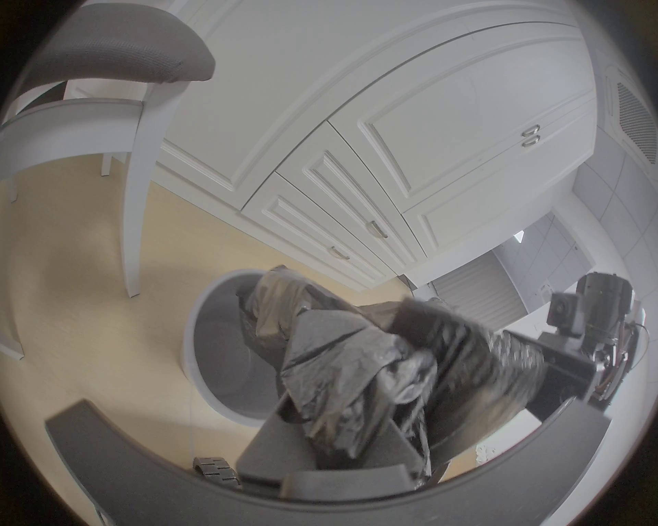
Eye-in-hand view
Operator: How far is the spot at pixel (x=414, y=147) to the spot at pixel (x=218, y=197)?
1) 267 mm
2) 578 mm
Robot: 2) 578 mm
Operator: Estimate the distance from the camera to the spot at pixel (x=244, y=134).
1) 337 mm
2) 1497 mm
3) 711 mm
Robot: 1) 337 mm
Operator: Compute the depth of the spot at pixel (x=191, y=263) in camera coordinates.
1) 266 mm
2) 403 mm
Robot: 2) 403 mm
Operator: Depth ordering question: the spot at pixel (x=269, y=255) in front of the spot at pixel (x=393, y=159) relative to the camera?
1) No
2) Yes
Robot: 1) No
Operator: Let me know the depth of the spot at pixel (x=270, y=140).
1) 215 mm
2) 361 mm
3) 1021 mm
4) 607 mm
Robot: 2) 361 mm
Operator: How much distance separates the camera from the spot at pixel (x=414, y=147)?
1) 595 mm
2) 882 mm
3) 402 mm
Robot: 3) 402 mm
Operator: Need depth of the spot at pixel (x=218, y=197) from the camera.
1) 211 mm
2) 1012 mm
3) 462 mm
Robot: 3) 462 mm
